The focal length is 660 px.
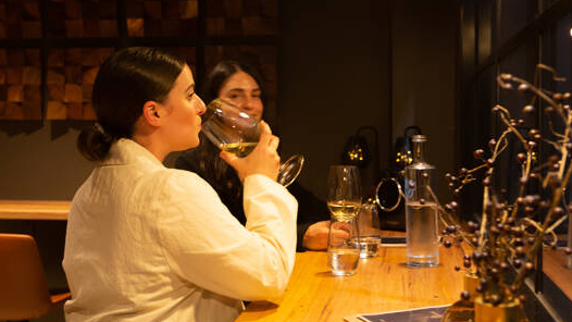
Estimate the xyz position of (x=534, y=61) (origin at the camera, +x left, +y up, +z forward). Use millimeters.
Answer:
(-518, 208, 1398)

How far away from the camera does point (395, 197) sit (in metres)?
2.68

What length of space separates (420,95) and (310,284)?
1.89 m

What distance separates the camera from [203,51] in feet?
11.1

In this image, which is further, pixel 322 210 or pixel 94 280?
pixel 322 210

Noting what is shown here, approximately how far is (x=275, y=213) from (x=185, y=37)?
2127 millimetres

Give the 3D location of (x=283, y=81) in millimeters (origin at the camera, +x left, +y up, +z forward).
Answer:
(14, 410, 3393)

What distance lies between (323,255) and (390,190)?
86 centimetres

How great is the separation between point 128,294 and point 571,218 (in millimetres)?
816

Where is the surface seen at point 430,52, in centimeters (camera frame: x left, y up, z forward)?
(-69, 52, 321)

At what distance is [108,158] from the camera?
1.40m

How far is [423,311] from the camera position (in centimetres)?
128

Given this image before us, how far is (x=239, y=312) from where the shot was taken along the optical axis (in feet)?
4.78

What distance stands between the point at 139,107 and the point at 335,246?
0.59 meters

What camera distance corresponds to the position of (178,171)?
4.48ft

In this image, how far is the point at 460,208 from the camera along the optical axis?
3000 mm

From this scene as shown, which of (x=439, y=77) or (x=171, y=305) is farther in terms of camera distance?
(x=439, y=77)

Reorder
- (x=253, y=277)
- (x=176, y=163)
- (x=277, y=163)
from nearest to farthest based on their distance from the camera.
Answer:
1. (x=253, y=277)
2. (x=277, y=163)
3. (x=176, y=163)

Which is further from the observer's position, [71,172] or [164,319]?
[71,172]

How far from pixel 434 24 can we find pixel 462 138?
1.87 ft

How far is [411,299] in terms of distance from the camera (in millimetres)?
1391

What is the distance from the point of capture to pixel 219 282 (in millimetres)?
1289

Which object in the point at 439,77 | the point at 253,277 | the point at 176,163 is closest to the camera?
the point at 253,277
